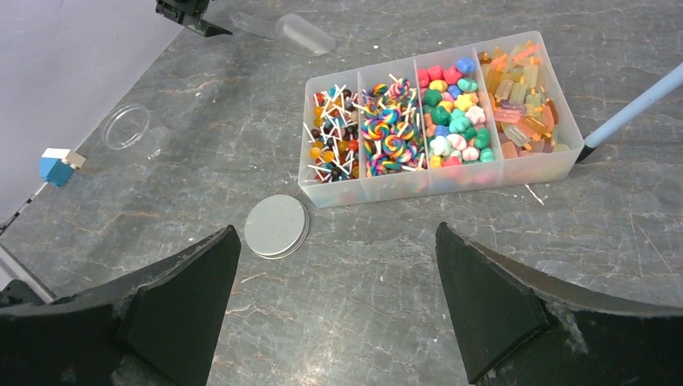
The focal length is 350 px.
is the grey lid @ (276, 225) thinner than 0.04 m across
no
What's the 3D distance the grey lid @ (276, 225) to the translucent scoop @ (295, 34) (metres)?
As the crow flies, the grey lid @ (276, 225) to the translucent scoop @ (295, 34) is 0.376 m.
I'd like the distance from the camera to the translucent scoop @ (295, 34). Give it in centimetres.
Looking through the camera, the translucent scoop @ (295, 34) is about 61.9 cm away.
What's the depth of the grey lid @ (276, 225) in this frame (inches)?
Looking through the camera, the grey lid @ (276, 225) is about 16.9 in away.
